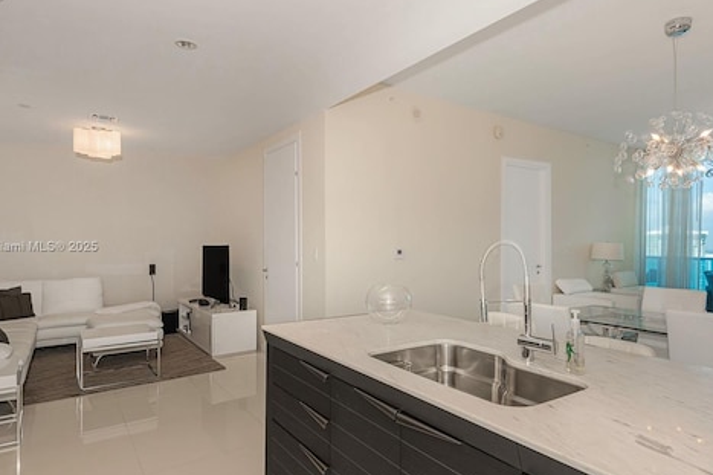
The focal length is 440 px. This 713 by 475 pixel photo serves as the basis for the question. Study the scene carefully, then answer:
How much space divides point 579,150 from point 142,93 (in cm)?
520

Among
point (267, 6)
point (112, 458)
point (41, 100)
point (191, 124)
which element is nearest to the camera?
point (267, 6)

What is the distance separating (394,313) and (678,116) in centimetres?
289

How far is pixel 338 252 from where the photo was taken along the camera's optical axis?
156 inches

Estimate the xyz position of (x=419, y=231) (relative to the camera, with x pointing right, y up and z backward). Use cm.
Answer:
(64, 6, -440)

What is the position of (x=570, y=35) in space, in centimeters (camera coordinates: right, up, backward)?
(144, 136, -292)

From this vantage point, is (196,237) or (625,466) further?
(196,237)

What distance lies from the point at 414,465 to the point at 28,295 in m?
5.82

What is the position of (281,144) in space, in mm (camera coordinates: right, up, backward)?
(-777, 986, -4824)

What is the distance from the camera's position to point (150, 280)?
6712 millimetres

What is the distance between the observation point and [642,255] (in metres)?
6.55

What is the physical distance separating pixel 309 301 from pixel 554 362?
2.88m

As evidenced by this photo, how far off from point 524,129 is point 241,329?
414cm

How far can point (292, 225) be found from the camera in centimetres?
453

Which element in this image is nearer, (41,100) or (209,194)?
(41,100)

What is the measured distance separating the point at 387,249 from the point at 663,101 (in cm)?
316

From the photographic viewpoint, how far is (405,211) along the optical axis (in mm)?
4321

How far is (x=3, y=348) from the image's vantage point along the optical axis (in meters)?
3.57

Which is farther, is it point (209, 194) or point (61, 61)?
point (209, 194)

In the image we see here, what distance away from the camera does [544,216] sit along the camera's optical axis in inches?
217

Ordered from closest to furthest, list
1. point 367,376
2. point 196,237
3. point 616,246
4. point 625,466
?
point 625,466
point 367,376
point 616,246
point 196,237

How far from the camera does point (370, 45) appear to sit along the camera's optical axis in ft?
8.70

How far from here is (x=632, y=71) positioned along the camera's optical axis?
11.5 feet
